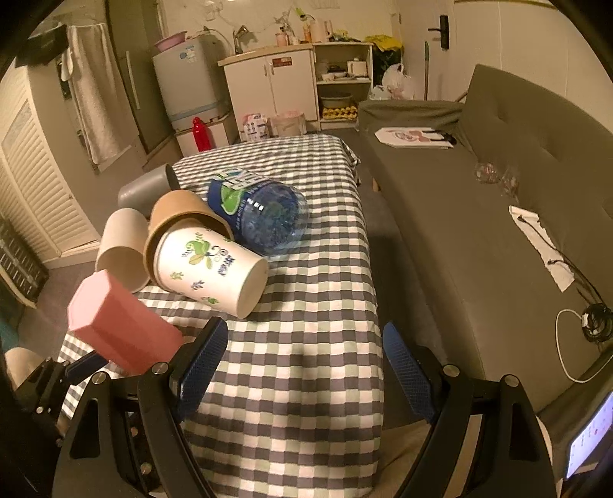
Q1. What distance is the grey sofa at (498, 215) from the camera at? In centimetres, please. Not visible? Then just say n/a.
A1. By my estimate, the grey sofa at (498, 215) is 52.2 centimetres from the camera.

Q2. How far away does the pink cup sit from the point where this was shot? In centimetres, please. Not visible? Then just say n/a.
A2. From the viewpoint of this photo, the pink cup is 11.2 centimetres away.

